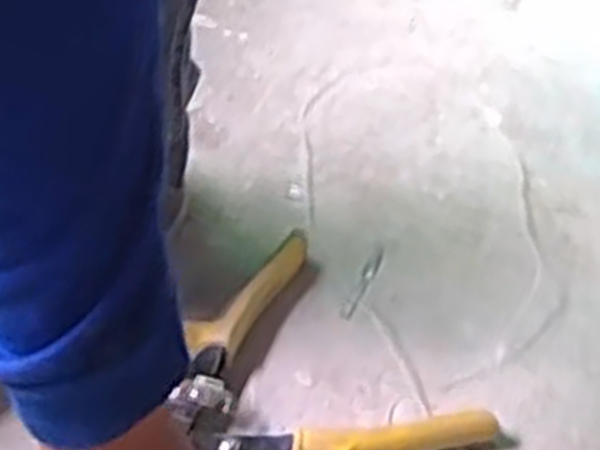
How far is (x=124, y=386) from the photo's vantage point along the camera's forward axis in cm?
34.2

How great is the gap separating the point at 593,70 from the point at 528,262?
202 millimetres

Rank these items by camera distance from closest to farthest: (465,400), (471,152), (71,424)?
(71,424)
(465,400)
(471,152)

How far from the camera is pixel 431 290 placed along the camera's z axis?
0.647 metres

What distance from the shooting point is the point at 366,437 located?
0.554m

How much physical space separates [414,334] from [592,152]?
198 millimetres

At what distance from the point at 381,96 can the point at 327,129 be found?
5.2 cm

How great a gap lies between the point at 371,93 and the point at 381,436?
288mm

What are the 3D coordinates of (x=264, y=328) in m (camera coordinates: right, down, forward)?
(-0.019, 0.057, 0.623)

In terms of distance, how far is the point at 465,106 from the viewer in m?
0.768

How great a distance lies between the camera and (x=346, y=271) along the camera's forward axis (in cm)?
65.3

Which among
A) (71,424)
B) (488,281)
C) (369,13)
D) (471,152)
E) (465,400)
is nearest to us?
(71,424)

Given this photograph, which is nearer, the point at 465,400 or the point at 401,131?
the point at 465,400

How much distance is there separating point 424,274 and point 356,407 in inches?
4.11

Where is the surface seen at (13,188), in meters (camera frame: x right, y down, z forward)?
(-0.074, -0.010, 0.291)

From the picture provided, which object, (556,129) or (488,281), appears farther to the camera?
(556,129)

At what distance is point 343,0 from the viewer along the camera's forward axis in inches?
34.00

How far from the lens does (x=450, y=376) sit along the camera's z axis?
60.3 cm

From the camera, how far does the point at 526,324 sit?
0.631 meters

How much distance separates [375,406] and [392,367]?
0.090 feet

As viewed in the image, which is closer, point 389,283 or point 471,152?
point 389,283

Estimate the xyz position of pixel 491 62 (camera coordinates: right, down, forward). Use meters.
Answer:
(0.134, -0.114, 0.804)

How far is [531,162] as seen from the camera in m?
0.726
